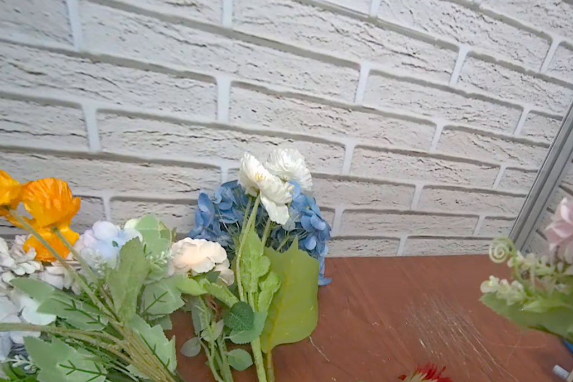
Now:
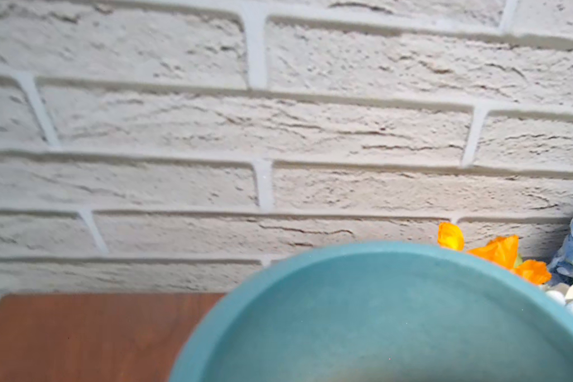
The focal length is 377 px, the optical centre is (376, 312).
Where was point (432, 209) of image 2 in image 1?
[78, 188]
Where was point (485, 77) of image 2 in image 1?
[80, 82]
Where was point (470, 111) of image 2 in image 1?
[79, 107]
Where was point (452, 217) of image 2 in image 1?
[102, 196]
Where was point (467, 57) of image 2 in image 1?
[55, 64]
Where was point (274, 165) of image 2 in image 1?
out of view
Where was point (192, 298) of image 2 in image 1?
out of view
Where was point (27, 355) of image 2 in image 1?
out of view
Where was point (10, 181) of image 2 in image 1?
out of view
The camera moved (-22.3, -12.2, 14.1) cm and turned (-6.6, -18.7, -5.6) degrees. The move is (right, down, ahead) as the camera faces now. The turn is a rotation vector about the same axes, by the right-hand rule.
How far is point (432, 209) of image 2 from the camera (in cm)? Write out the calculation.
In image 1: (78, 188)
Lens distortion: small, but non-square pixels can throw off triangulation
Depth ~ 35.3 cm
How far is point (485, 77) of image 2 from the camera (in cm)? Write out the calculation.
In image 1: (80, 82)
Lens distortion: small, but non-square pixels can throw off triangulation
Depth ~ 28.1 cm
